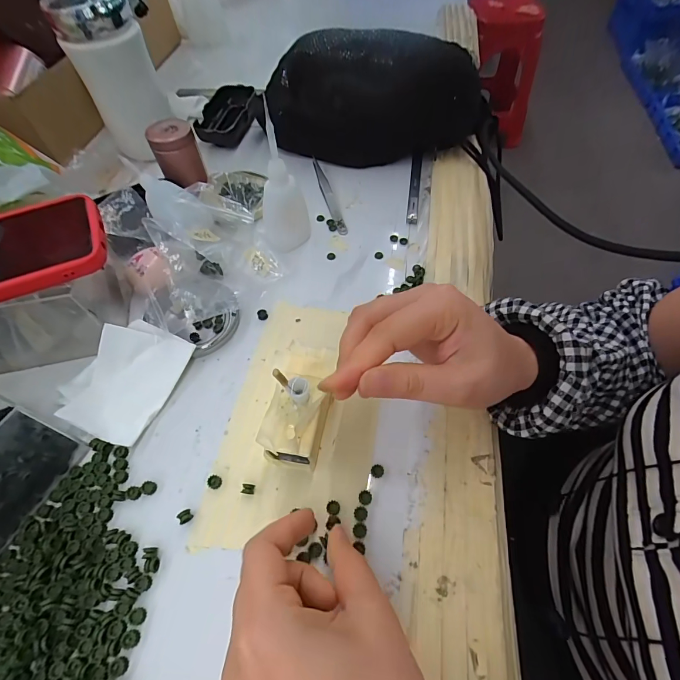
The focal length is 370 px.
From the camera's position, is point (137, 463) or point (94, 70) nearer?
point (137, 463)

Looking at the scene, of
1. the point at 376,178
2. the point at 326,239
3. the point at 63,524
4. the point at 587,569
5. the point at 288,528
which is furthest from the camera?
the point at 376,178

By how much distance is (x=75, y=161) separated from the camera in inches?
18.20

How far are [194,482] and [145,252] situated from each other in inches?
8.38

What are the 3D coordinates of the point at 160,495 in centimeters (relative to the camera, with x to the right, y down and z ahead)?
(-12.1, 10.6, 24.6)

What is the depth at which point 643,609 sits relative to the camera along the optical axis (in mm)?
186

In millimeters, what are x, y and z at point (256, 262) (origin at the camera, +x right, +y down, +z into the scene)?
(-80, -73, 360)

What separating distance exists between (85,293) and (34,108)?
259mm

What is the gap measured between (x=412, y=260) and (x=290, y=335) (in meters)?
0.140

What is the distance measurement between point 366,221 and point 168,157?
21.0cm

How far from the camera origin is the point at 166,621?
0.683 ft

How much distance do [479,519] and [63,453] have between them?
29.1 cm

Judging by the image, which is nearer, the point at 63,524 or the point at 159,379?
the point at 63,524

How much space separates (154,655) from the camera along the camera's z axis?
0.654 ft

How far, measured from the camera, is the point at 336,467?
0.251m

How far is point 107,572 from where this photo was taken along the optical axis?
218 millimetres

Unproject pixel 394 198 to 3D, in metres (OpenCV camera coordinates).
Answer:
(0.060, -0.154, 0.410)

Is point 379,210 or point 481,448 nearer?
point 481,448

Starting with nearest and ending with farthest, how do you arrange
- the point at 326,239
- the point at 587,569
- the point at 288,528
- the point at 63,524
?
the point at 288,528, the point at 63,524, the point at 587,569, the point at 326,239

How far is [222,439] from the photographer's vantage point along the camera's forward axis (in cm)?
26.7

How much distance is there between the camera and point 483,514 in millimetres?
231

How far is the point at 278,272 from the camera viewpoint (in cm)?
34.6

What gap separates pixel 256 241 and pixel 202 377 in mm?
158
